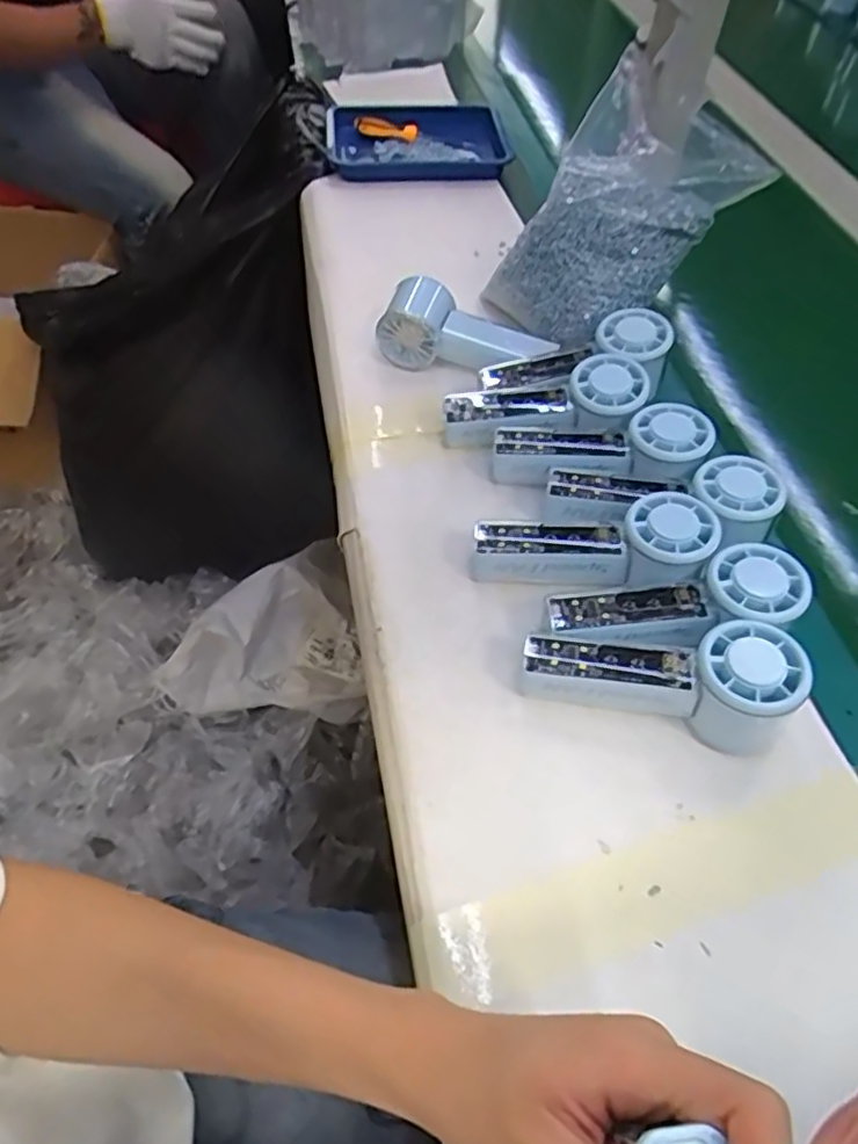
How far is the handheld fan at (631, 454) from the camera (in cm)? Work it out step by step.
Edge pixels: (493, 444), (716, 440)
Physical span ≈ 15.9 cm
Span in the image = √((716 - 493)² + (444 - 440)²) = 223 px
Focal length ≈ 730 px
Distance = focal length × physical span / span in the image = 730 × 15.9 / 223 = 52.0 cm
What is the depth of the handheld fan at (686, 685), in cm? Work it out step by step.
Edge pixels: (520, 687), (811, 687)
Physical span ≈ 16.9 cm
Span in the image = 811 - 520 = 291 px
Distance = focal length × physical span / span in the image = 730 × 16.9 / 291 = 42.4 cm
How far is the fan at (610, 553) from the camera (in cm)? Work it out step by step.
Edge pixels: (469, 568), (720, 530)
Physical span ≈ 16.5 cm
Span in the image = √((720 - 469)² + (568 - 530)²) = 254 px
Distance = focal length × physical span / span in the image = 730 × 16.5 / 254 = 47.4 cm
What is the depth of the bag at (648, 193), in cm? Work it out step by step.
Edge pixels: (705, 114), (515, 324)
Physical span ≈ 22.7 cm
Span in the image = √((705 - 515)² + (324 - 114)²) = 283 px
Distance = focal length × physical span / span in the image = 730 × 22.7 / 283 = 58.6 cm
